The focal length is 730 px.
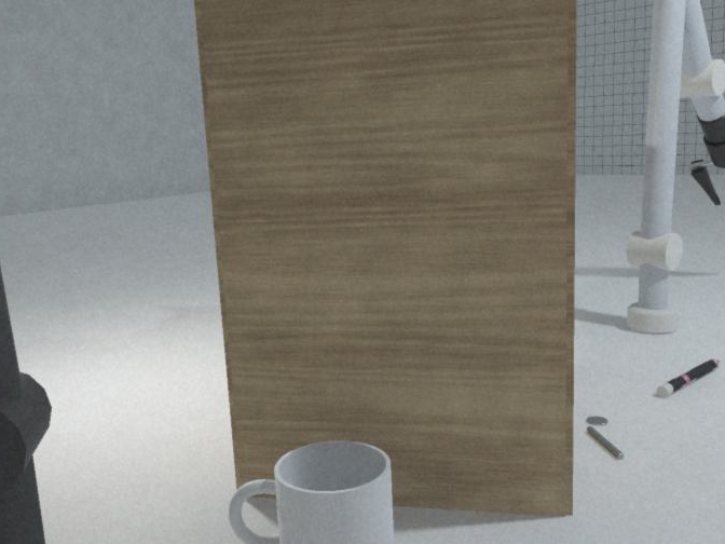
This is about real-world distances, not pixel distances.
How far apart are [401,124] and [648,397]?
19.22 inches

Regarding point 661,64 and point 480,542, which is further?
point 661,64

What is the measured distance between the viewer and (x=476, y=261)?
579 millimetres

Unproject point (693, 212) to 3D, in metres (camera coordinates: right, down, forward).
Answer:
(1.083, -0.196, 2.416)

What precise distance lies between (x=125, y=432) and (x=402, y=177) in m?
0.463

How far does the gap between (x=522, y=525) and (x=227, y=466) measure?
0.294m

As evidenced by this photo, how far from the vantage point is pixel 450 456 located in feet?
2.020

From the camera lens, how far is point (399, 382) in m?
0.612

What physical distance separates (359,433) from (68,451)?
1.145 feet

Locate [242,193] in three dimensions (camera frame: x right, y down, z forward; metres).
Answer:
(-0.100, -0.065, 0.607)

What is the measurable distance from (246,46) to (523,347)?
32.5 centimetres

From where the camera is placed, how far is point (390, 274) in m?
0.595

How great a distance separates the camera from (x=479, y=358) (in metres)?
0.594

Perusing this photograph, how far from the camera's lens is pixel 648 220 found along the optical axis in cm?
108.3

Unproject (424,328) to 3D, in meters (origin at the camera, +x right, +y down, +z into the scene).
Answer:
(0.051, 0.046, 0.598)

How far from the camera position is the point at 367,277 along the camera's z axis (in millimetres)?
600

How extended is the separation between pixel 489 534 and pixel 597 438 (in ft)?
0.696

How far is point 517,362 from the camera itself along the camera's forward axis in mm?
588

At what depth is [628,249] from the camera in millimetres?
1105
